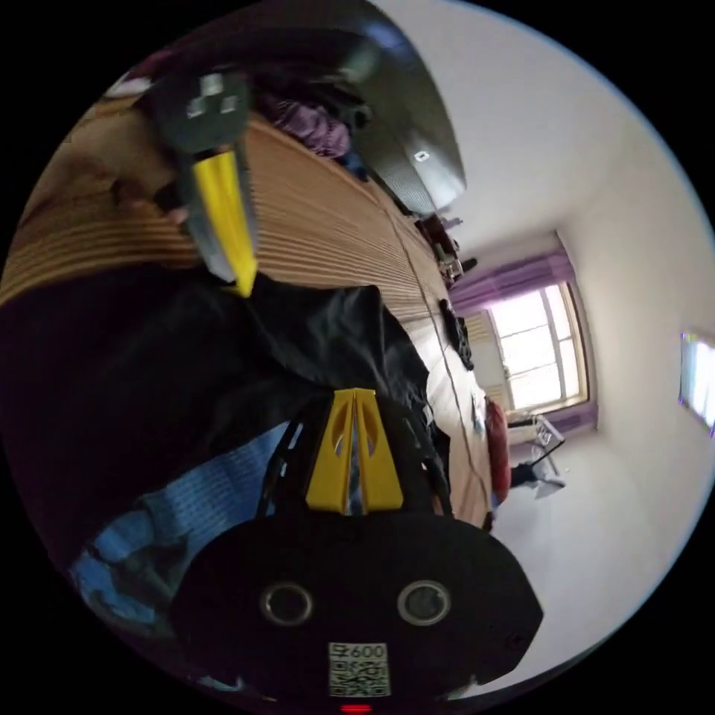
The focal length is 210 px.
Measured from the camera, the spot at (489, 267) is 357.3 cm away.
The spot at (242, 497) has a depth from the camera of 16.2 cm.
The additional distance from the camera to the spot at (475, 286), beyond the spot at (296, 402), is 361.8 cm.
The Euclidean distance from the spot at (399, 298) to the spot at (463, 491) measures 81.7 cm.
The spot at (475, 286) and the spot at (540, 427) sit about 309.2 cm from each other.
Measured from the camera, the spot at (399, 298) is 62.7 cm away.
